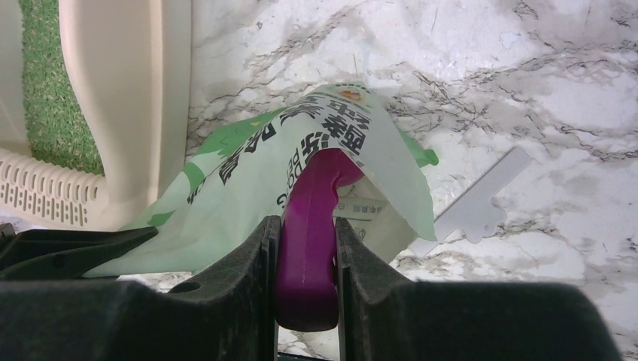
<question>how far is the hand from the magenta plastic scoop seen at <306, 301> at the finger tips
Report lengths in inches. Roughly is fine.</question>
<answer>2 in.</answer>
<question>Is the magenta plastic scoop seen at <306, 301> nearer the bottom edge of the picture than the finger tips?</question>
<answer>Yes.</answer>
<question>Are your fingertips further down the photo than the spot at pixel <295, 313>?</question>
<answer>No.</answer>
